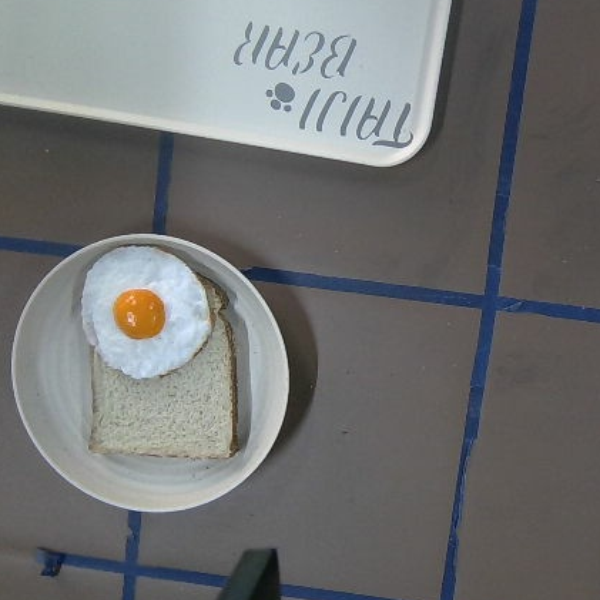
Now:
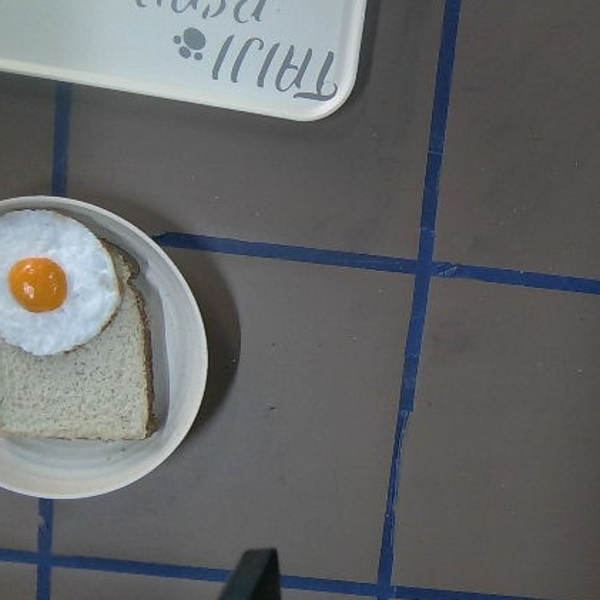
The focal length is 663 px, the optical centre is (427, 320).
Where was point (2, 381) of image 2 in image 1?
[102, 401]
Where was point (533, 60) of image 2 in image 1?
[597, 109]
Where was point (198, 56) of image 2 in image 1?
[288, 108]
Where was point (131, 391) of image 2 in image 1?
[218, 413]
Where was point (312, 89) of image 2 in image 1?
[390, 137]
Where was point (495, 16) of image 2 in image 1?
[561, 69]
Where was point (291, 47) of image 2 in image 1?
[371, 100]
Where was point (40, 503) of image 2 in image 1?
[129, 515]
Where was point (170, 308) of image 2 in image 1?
[255, 337]
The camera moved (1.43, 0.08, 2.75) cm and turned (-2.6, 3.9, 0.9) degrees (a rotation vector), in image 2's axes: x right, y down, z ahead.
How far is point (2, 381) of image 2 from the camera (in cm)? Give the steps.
Same point in image 1: (102, 401)
Lens distortion: small
With the camera's turn undone = (102, 401) rotated by (2.6, -3.9, -0.9) degrees = (47, 379)
Disparity in x = 47 - 2 = 45 px
Pixels from centre = 47 - 427 = -380 px
Depth = (focal length · move right - pixels from centre · move ahead) / disparity = (663 · 1.43 - (-380) · 2.75) / 45 = (948.09 - (-1045)) / 45 = 1993.09 / 45 = 44.3 cm
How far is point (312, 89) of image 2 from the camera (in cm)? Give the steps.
Same point in image 1: (390, 137)
Lens distortion: small
With the camera's turn undone = (390, 137) rotated by (2.6, -3.9, -0.9) degrees = (340, 104)
Disparity in x = 340 - 312 = 28 px
Pixels from centre = 340 - 427 = -87 px
Depth = (focal length · move right - pixels from centre · move ahead) / disparity = (663 · 1.43 - (-87) · 2.75) / 28 = (948.09 - (-239.25)) / 28 = 1187.34 / 28 = 42.4 cm
